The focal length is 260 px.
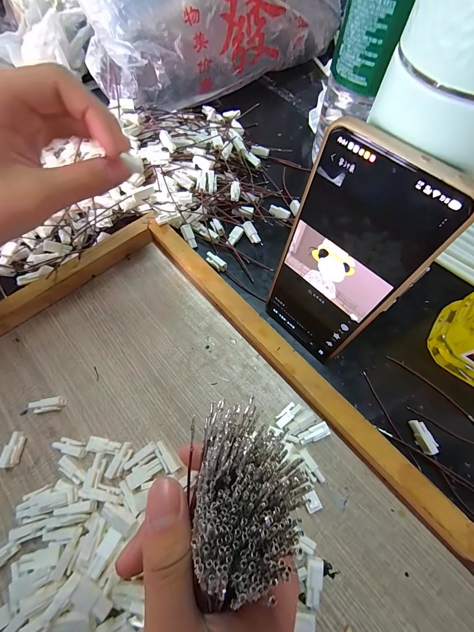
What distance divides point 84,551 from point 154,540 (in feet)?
0.348

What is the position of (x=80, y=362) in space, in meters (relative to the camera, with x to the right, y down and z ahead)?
(-0.143, 0.043, 0.246)

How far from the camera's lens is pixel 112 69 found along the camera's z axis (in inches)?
15.26

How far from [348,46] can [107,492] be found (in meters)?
0.421

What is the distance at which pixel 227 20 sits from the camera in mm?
355

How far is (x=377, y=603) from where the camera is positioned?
16.9cm

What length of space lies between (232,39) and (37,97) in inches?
13.92

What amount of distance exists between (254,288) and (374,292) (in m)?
0.137

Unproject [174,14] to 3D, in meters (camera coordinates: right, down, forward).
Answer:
(-0.074, -0.365, 0.328)

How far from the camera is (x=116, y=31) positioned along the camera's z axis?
1.085 ft

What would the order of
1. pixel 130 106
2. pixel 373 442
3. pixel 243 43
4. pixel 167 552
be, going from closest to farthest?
pixel 167 552 → pixel 373 442 → pixel 130 106 → pixel 243 43

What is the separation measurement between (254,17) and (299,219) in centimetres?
40.2

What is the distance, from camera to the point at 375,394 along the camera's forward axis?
22.9 centimetres

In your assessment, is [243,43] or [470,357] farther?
[243,43]

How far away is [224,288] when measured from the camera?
0.829 feet

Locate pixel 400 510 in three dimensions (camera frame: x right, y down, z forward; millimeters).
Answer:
(122, 144, 191)

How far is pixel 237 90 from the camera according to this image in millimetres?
445

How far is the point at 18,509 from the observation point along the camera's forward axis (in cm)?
19.1

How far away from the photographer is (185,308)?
0.267 metres

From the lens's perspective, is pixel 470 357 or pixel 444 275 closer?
pixel 470 357

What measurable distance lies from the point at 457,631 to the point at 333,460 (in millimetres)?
118

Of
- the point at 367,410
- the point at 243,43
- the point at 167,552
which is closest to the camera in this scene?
the point at 167,552

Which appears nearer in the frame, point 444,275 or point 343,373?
point 343,373
